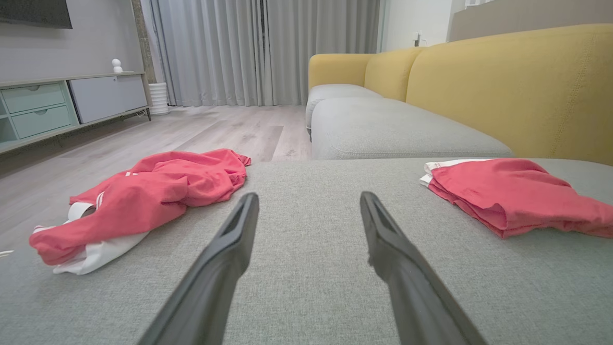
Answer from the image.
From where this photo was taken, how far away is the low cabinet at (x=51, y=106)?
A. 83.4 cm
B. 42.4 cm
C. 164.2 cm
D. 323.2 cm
C. 164.2 cm
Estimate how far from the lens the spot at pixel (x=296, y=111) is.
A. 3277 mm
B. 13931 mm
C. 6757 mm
A. 3277 mm
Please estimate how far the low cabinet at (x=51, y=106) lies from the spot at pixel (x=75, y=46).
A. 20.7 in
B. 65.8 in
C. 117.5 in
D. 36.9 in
D. 36.9 in
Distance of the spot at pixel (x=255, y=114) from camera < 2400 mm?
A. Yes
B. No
B. No
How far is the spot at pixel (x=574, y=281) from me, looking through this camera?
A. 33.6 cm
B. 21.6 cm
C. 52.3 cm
B. 21.6 cm
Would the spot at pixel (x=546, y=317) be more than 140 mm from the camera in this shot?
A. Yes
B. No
A. Yes
